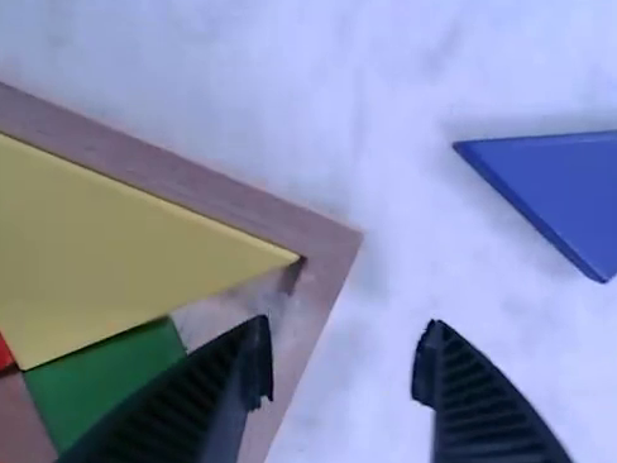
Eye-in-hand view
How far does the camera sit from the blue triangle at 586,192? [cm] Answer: Maybe 13.8 centimetres.
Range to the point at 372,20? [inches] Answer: About 5.3 inches.
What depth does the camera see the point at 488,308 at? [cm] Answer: Approximately 15.1 centimetres.
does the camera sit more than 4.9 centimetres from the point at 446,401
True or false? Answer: true
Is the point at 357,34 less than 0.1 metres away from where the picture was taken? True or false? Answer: false
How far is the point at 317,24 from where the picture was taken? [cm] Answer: It's 13.5 centimetres away.
